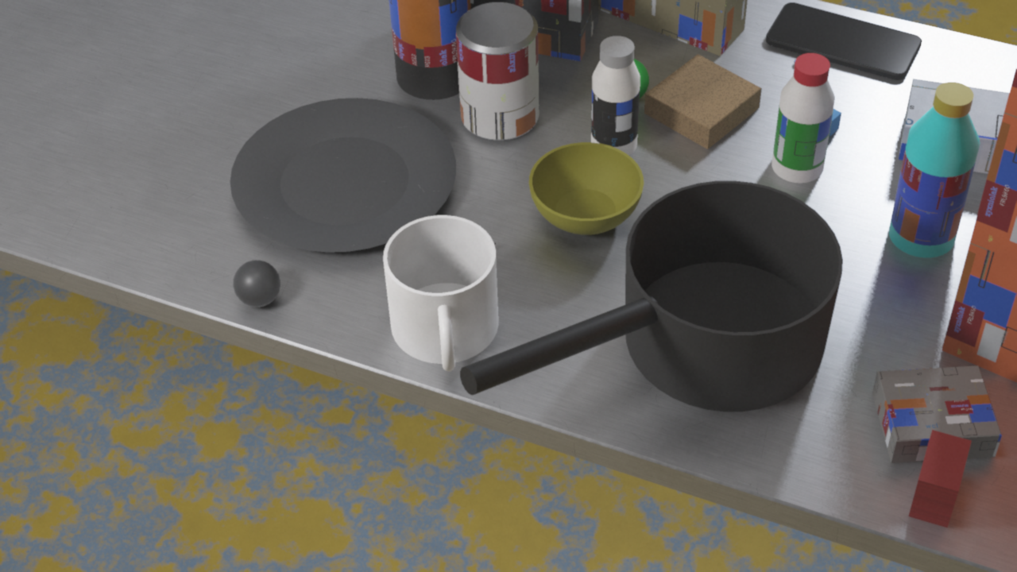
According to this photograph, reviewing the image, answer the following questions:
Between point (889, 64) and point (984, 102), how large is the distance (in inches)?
4.75

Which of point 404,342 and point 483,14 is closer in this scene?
point 404,342

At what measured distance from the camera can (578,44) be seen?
5.161 feet

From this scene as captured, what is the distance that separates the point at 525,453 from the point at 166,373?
1.715 ft

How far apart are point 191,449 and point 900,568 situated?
936mm

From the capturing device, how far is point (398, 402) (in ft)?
7.268

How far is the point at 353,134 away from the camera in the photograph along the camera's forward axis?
4.970 feet

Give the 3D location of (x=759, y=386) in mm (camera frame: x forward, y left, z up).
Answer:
(1263, -196, -79)

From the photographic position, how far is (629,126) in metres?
1.467

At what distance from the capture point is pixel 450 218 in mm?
1325

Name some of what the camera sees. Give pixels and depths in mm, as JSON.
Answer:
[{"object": "block", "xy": [940, 478], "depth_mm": 1179}, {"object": "can", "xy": [498, 71], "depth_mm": 1446}]

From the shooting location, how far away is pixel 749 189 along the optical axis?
1.329 meters

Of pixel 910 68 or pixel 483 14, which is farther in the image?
pixel 910 68

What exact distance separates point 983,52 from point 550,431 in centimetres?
62.9

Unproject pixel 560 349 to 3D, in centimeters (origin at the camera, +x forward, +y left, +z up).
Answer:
(119.2, -3.8, -4.7)

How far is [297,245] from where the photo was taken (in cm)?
140.3

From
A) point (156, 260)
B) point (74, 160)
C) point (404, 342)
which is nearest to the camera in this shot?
point (404, 342)

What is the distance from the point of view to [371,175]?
1.477 m
